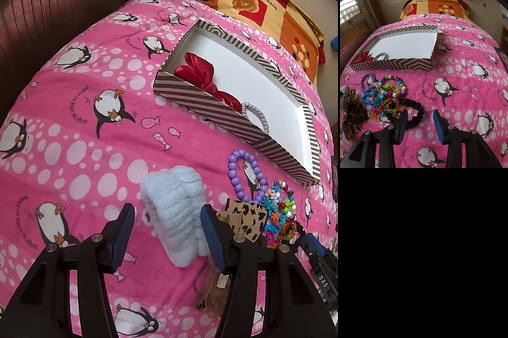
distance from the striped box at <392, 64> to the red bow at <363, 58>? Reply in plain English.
The straight-line distance between the striped box at <392, 64> and the red bow at <363, 58> is 17.1 cm.
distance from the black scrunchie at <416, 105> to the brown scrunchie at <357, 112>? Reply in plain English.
The straight-line distance between the black scrunchie at <416, 105> and the brown scrunchie at <357, 112> is 14.7 cm.
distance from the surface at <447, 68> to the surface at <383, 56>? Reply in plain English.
The straight-line distance between the surface at <447, 68> and the surface at <383, 56> is 21.2 cm.
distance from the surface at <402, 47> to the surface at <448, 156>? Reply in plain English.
The straight-line distance between the surface at <402, 47> and the surface at <448, 156> is 29.1 cm.
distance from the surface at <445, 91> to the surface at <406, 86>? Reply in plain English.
The straight-line distance between the surface at <445, 91> and the surface at <406, 86> is 8.2 cm.
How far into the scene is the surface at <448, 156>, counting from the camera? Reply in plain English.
The camera sees the surface at <448, 156> at a depth of 3.9 cm.
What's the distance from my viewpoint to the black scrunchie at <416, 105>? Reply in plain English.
From the look of it, the black scrunchie at <416, 105> is 13.4 cm from the camera.
